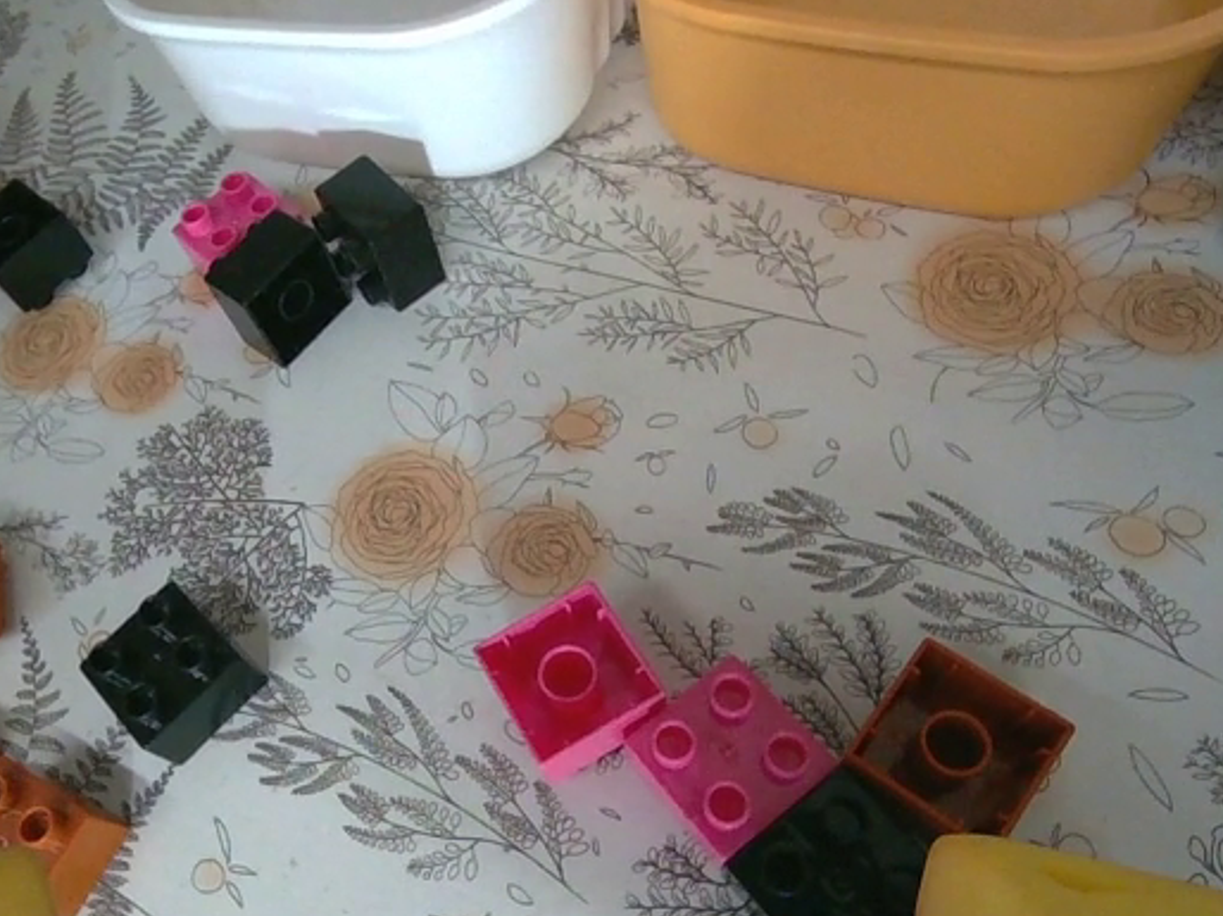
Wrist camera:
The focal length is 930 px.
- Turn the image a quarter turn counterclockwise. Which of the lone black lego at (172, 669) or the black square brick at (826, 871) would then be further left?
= the lone black lego
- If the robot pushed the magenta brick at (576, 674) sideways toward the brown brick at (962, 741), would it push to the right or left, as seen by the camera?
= right
